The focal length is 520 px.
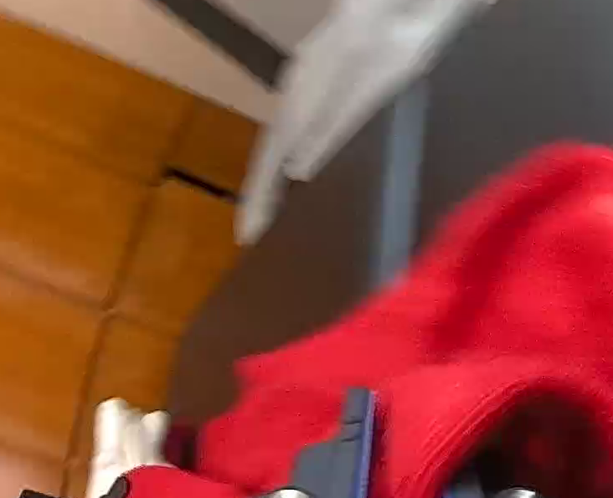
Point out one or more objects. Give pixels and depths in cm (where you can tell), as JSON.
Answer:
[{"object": "grey garment", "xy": [394, 15], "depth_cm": 64.7}, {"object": "red sweater", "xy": [603, 282]}]

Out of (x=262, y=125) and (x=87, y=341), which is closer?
(x=87, y=341)

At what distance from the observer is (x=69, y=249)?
1.223 m

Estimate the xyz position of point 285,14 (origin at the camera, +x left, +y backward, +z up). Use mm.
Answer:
(57, -1005, 489)

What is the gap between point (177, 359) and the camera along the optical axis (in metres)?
1.038

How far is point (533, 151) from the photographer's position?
23.0cm

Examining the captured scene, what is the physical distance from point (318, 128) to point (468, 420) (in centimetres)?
77.3

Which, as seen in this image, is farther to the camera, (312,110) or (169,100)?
(169,100)

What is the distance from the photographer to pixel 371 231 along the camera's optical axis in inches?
14.70

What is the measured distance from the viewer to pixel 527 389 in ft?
0.278

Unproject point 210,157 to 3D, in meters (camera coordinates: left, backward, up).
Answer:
(0.289, -1.502, 0.268)

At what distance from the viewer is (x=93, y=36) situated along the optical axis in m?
1.431

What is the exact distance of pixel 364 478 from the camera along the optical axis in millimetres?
87

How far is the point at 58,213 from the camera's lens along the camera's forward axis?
1.243m

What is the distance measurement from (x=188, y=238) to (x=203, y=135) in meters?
0.352

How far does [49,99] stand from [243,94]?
612mm

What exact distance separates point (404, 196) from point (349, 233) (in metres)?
0.077

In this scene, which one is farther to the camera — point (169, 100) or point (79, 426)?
point (169, 100)
